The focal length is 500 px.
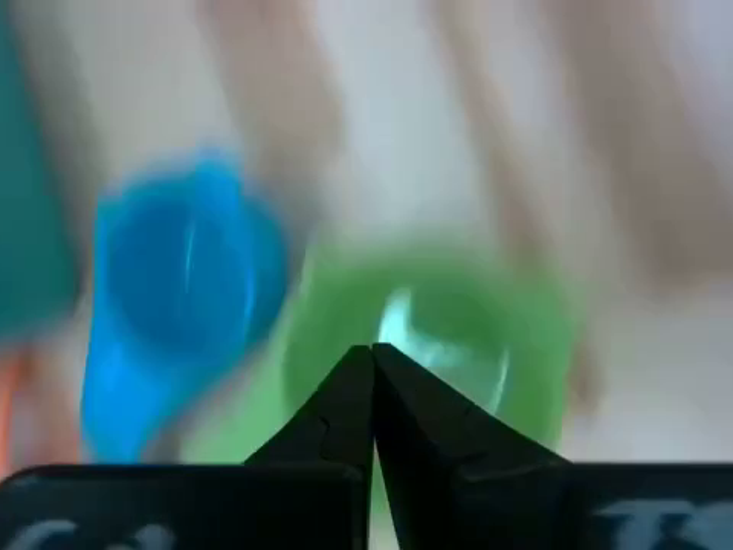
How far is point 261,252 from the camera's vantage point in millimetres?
152

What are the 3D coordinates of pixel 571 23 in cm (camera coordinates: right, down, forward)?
(5.4, -6.6, 13.5)

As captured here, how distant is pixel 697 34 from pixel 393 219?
8.8 cm

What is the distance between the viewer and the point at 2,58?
198 millimetres

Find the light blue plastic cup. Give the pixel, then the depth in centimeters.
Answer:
(185, 281), 15.7 centimeters

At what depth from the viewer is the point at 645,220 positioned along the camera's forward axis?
134 millimetres

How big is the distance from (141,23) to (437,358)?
0.549ft

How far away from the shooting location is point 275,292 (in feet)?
0.53

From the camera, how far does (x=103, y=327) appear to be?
15.5cm

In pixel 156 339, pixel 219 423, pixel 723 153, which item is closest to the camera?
pixel 723 153

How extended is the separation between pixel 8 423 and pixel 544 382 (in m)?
0.25

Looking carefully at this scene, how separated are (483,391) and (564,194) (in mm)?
61

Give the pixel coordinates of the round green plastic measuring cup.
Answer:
(435,364)

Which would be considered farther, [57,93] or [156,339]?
[57,93]

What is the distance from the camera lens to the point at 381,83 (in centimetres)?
15.4

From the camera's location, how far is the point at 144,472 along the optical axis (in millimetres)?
34

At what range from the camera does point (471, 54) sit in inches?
5.69

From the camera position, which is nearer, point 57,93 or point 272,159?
point 272,159

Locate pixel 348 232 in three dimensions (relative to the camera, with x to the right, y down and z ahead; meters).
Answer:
(-0.006, -0.014, 0.163)
